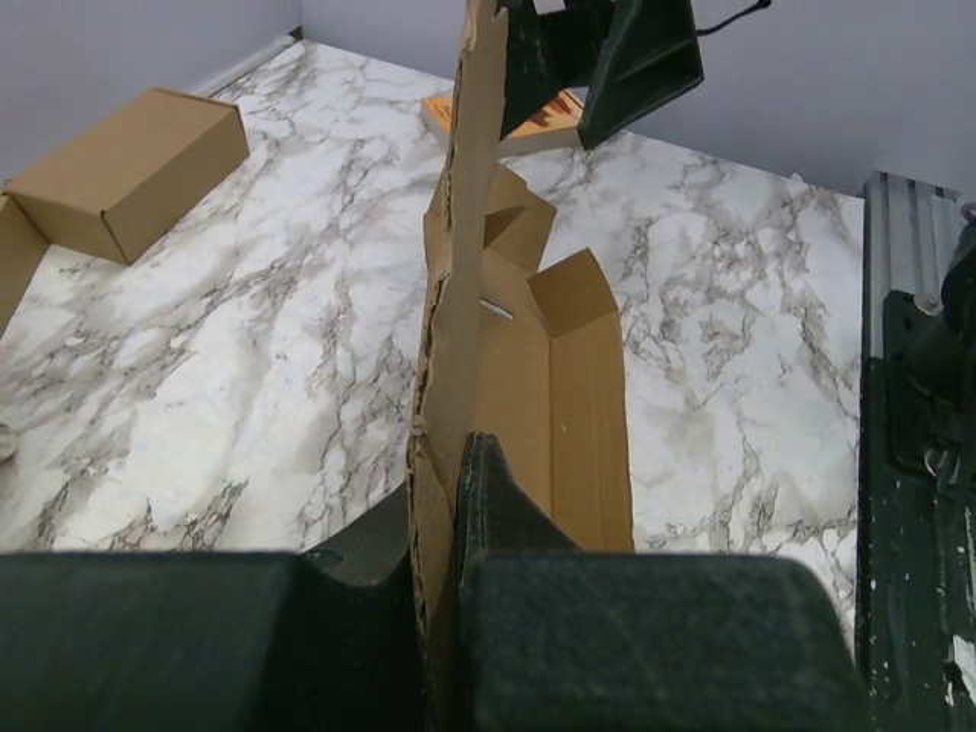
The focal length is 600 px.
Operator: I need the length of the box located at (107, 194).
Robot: 7.6 inches
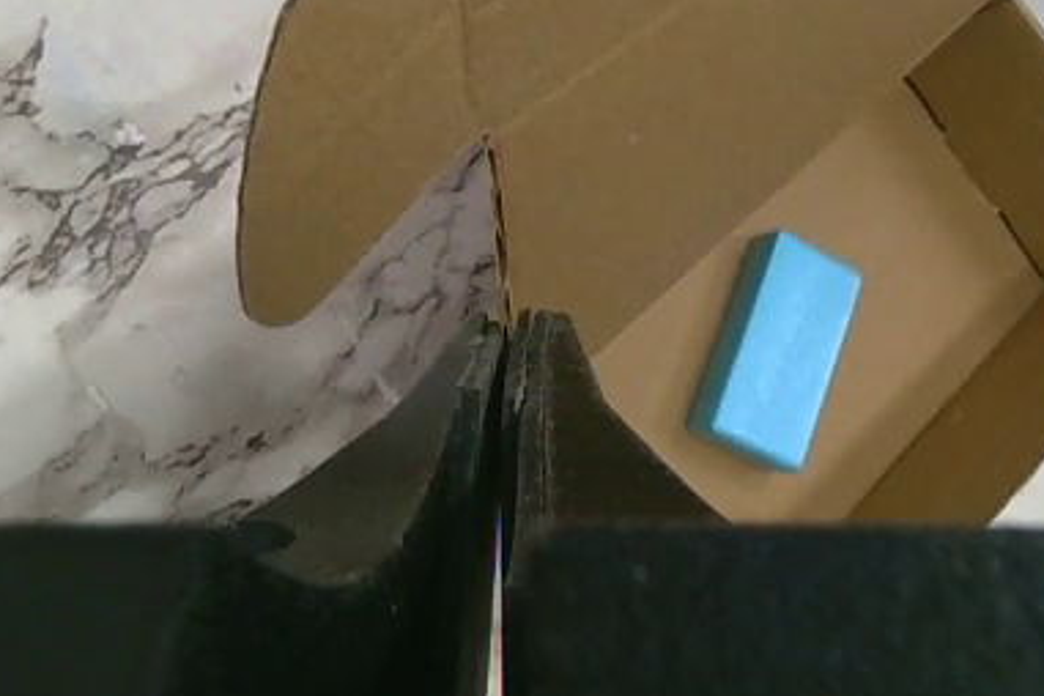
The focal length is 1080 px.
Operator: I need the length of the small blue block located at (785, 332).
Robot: 2.3 inches
